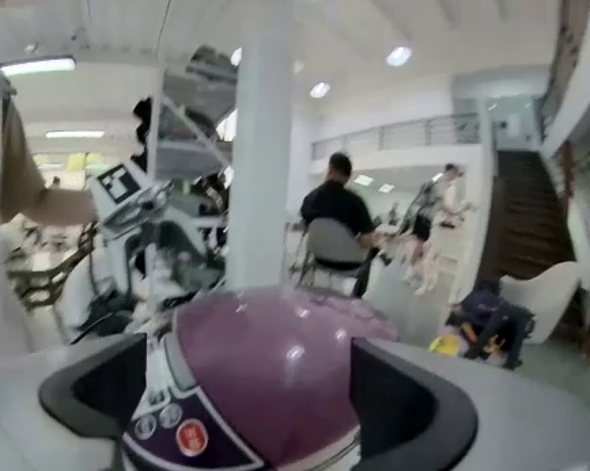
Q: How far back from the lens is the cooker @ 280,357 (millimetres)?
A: 163
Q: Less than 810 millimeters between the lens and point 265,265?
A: No
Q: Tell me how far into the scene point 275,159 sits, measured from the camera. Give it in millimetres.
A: 1027
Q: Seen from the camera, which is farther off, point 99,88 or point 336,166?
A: point 99,88
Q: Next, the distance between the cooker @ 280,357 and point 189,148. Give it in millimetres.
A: 1126
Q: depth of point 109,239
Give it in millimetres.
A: 206
